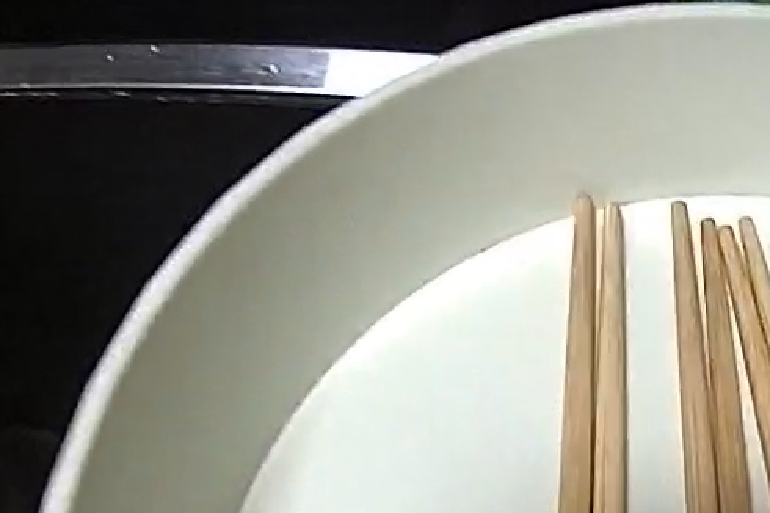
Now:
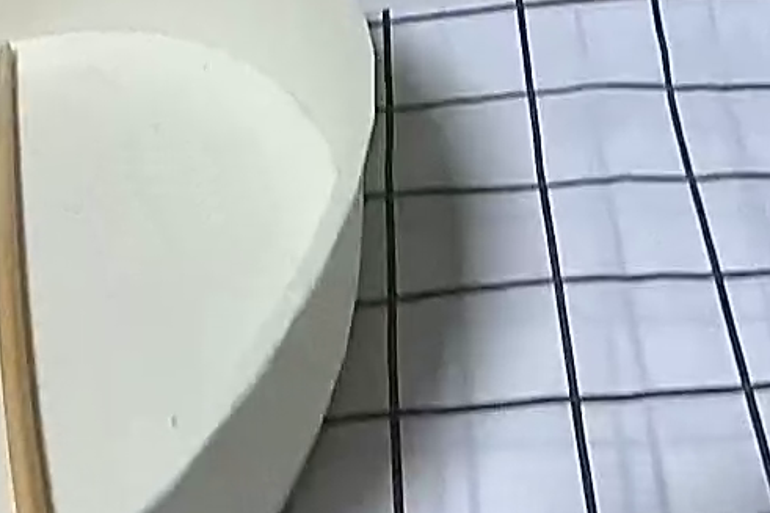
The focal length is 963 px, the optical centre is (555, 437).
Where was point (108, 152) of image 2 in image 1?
out of view
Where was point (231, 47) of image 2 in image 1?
out of view
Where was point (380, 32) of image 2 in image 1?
out of view
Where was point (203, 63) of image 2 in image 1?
out of view
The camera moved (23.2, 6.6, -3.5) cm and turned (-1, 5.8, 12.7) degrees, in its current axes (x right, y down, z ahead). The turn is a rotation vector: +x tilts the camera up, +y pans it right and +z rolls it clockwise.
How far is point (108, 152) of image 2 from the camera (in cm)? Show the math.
Match in image 1: out of view, so can't triangulate
Depth ~ 26.7 cm
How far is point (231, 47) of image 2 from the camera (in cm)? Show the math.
Match in image 1: out of view, so can't triangulate
Depth ~ 28.5 cm
